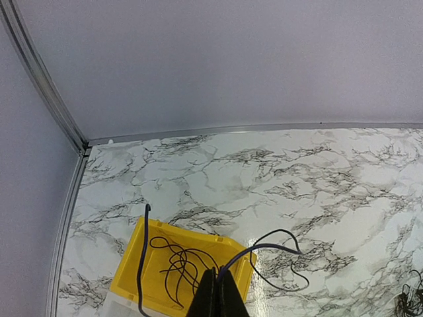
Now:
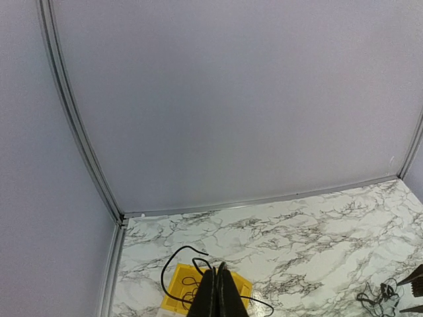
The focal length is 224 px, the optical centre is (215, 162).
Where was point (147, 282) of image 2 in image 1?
[105, 239]
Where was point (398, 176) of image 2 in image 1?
out of view
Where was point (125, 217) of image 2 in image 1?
[89, 145]
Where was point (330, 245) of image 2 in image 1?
[367, 200]
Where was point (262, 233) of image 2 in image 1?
[274, 172]
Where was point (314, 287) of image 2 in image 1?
[345, 263]
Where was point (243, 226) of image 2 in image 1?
[247, 160]
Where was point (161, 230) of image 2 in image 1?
[130, 162]
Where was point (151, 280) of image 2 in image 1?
[110, 236]
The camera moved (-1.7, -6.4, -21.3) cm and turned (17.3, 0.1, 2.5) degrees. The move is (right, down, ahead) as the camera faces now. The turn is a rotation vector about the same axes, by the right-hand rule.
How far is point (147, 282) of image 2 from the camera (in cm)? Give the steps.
In image 1: (105, 239)
Lens distortion: too large to triangulate
Depth ≈ 51.8 cm
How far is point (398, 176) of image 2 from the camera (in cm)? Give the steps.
In image 1: out of view, so can't triangulate
Depth ≈ 77.1 cm
